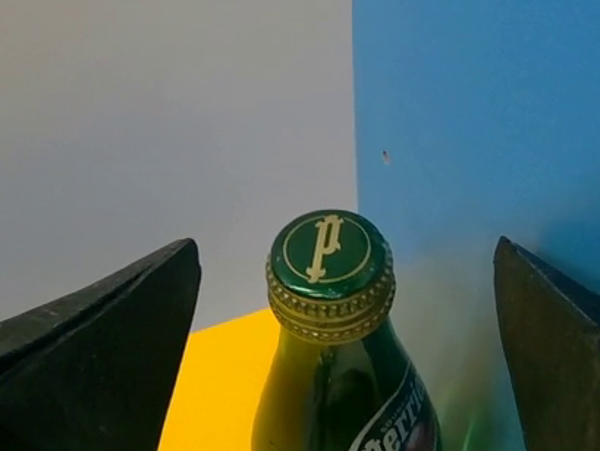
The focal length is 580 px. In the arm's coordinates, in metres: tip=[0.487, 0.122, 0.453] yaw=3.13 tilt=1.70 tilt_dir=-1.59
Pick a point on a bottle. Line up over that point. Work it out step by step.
Bottle: pixel (346, 450)
Spot straight below the gripper: (343, 255)
Error right in the image ≈ -0.002 m
Error up in the image ≈ -0.033 m
Image right, in the arm's axes = (cos(yaw), sin(yaw)) = (cos(3.13), sin(3.13)) = (-1.000, 0.012)
Image up, in the arm's axes = (-sin(yaw), cos(yaw)) = (-0.012, -1.000)
Move = error right × image right + error up × image up = -0.002 × (-1.000, 0.012) + (-0.033) × (-0.012, -1.000) = (0.002, 0.033) m
Target = tip + move = (0.487, 0.122) + (0.002, 0.033) = (0.489, 0.155) m
Distance to move = √(0.002² + 0.033²) = 0.033 m
Lined up already (within 0.02 m)? 0.033 ≥ 0.02, so no
